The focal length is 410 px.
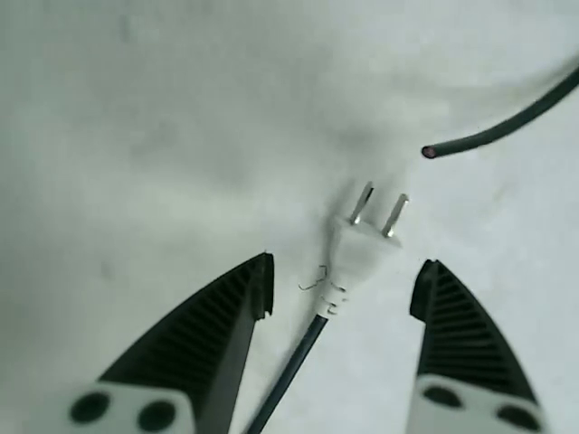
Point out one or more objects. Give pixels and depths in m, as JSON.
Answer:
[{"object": "white table", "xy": [137, 135], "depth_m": 0.138}, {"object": "white plastic two-prong plug", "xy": [361, 250], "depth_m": 0.149}]

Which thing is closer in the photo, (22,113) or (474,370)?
(474,370)

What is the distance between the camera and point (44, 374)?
164mm

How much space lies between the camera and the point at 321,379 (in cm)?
16.9

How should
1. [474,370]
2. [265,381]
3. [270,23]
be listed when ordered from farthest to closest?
1. [265,381]
2. [270,23]
3. [474,370]

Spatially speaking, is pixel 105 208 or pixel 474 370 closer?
pixel 474 370

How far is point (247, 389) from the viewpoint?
0.170 meters

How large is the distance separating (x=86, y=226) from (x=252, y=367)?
0.084m

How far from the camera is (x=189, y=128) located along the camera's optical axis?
138 mm

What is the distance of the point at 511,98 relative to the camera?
5.44 inches

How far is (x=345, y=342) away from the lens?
0.164m

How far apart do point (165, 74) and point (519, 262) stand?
0.145 meters

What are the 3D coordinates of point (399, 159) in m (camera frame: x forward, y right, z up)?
(0.143, 0.036, 0.020)

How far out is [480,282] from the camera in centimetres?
15.8

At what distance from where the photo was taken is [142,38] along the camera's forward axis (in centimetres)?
13.0

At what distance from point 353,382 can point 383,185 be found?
8.4 centimetres

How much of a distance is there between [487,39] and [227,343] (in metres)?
0.123

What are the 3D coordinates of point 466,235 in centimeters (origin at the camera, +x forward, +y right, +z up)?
(15.2, 6.3, -0.7)
